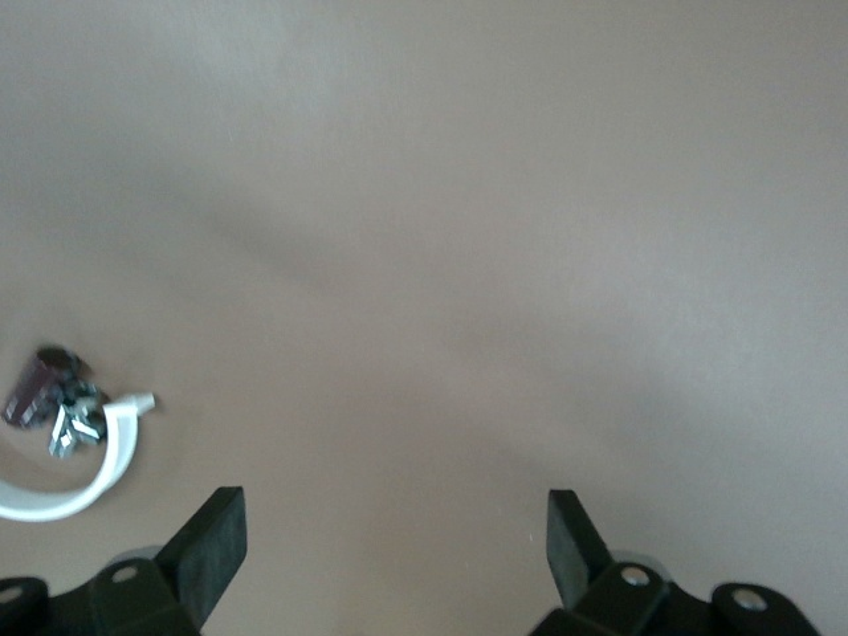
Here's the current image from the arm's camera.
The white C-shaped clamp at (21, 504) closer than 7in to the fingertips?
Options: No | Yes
No
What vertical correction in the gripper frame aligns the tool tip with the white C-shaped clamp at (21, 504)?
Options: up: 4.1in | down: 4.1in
down: 4.1in
